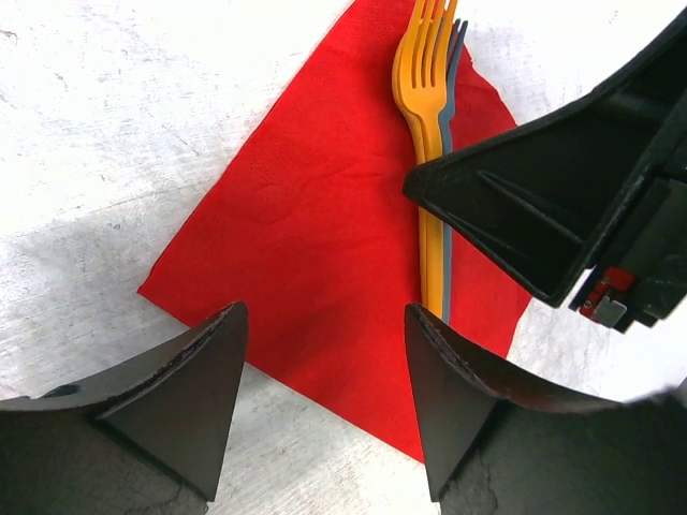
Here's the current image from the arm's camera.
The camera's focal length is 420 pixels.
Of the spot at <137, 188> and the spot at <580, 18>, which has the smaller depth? the spot at <137, 188>
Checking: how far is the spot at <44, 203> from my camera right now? 5.3 in
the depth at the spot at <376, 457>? 8.4 in
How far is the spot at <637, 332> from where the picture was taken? 14.6 in
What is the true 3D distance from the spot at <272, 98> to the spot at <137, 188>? 2.6 in
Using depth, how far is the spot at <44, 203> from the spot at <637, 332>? 17.2 in
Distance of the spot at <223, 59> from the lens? 6.5 in
